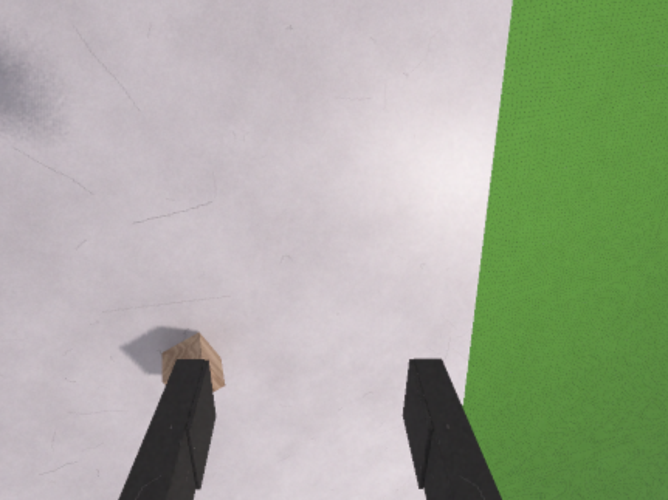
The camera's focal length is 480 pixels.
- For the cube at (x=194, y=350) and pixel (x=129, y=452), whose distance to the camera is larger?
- Pixel (x=129, y=452) sits farther back.
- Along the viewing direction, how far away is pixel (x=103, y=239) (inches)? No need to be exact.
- The camera is 8 inches from pixel (x=103, y=239).
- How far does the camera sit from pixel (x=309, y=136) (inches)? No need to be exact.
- Roughly 9 inches from the viewpoint.
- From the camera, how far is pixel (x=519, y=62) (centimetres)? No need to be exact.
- It's roughly 111 centimetres from the lens.
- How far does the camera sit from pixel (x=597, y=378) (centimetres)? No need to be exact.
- It's about 190 centimetres away.
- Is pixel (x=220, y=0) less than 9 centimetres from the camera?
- nope
